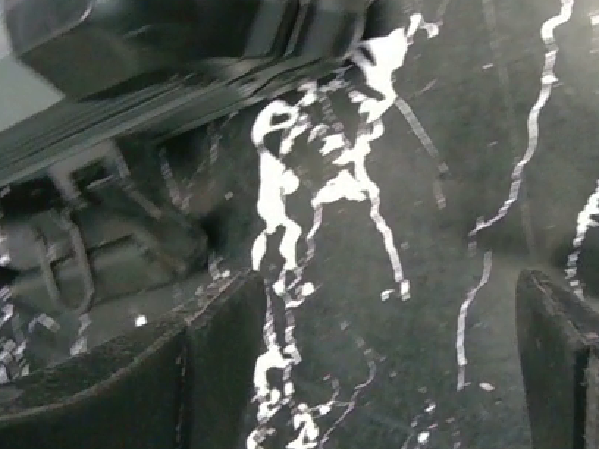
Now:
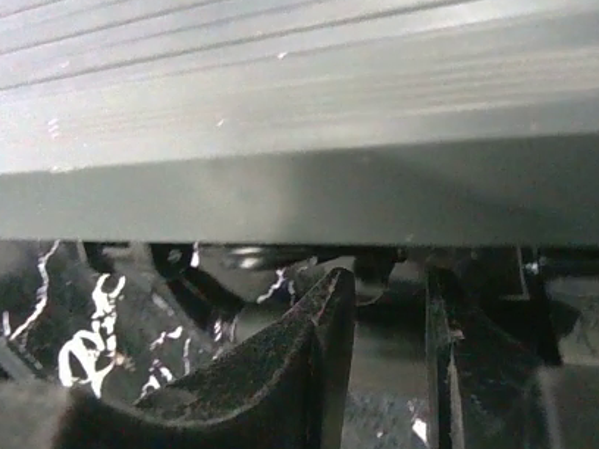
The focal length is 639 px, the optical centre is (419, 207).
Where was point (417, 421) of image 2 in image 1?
[138, 318]
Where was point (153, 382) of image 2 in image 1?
[4, 354]
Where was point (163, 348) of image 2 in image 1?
[4, 328]
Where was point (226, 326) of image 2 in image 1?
[7, 285]
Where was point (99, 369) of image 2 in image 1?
out of view
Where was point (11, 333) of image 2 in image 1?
out of view
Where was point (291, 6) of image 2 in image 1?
out of view
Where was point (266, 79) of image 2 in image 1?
out of view
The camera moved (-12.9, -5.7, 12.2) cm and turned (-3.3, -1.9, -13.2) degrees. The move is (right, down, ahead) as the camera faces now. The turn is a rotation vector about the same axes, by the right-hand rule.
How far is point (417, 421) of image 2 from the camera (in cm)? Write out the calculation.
In image 1: (138, 318)
Lens distortion: small
Without the rotation = (138, 318) rotated by (3.3, 1.9, 13.2) degrees = (151, 216)
Disparity in x = 151 − 417 = -266 px
Pixels from centre = 151 − 419 = -268 px
Depth = (focal length × move right − pixels from centre × move ahead) / disparity = (639 × (-12.9) − (-268) × 12.2) / (-266) = (-8243.1 − (-3269.6)) / (-266) = -4973.5 / (-266) = 18.7 cm
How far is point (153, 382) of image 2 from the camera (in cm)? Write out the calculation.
In image 1: (4, 354)
Lens distortion: too large to triangulate
Estimated depth ≈ 23.6 cm
